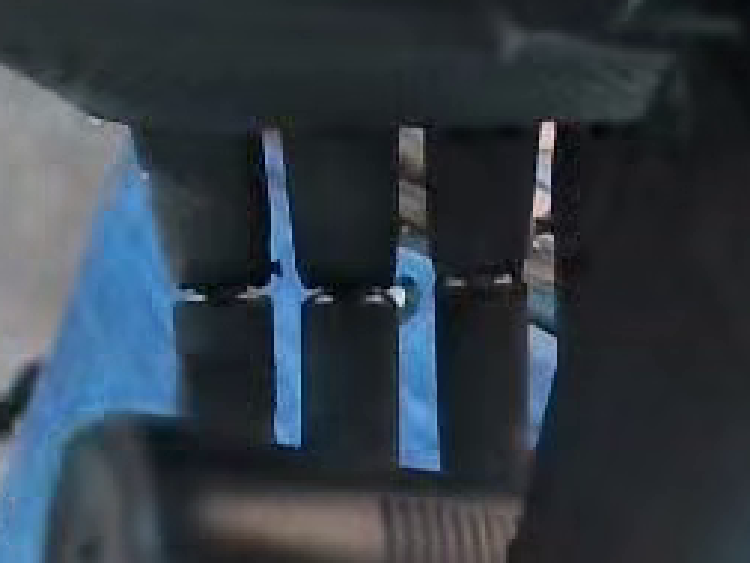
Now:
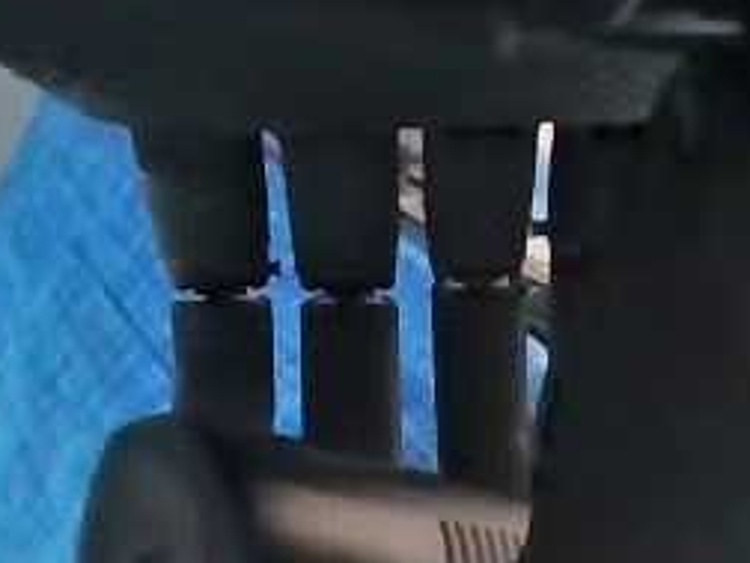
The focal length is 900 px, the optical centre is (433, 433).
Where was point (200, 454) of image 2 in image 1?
on the gripper
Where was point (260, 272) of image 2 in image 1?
on the gripper
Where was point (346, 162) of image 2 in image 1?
on the gripper
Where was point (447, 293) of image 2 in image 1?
on the gripper
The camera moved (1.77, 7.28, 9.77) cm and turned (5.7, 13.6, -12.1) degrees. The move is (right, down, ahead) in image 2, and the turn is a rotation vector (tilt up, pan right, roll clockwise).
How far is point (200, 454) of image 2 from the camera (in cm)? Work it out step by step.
Same point in image 1: it moves with the camera, so can't triangulate
Depth by eye ≈ 10.4 cm
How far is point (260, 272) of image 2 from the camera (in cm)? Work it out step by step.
Same point in image 1: it moves with the camera, so can't triangulate
Depth by eye ≈ 13.7 cm
